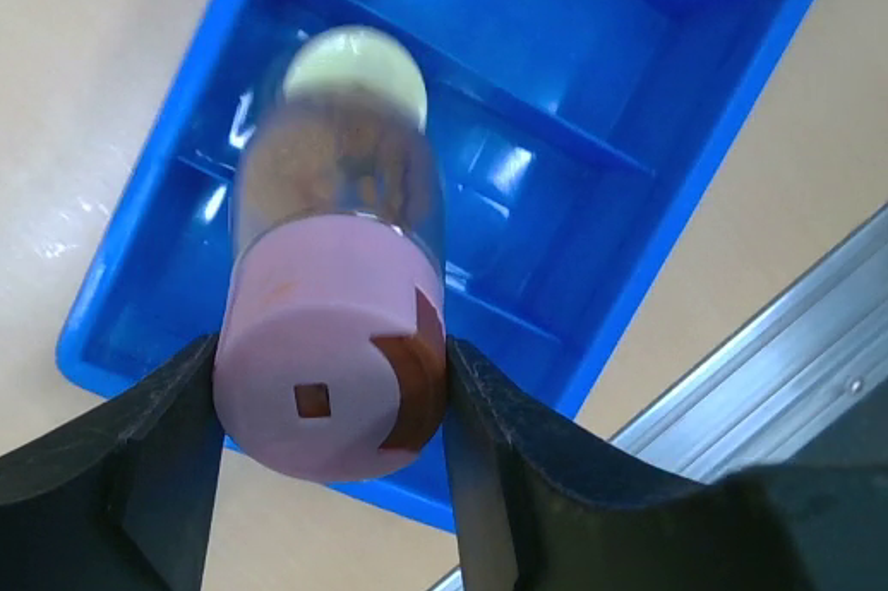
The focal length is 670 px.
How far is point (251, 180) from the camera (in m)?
0.166
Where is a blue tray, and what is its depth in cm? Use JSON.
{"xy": [594, 33], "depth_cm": 32.3}
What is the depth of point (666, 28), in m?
0.326
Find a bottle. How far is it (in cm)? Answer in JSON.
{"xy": [328, 381], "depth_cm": 12.4}
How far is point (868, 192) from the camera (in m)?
0.367
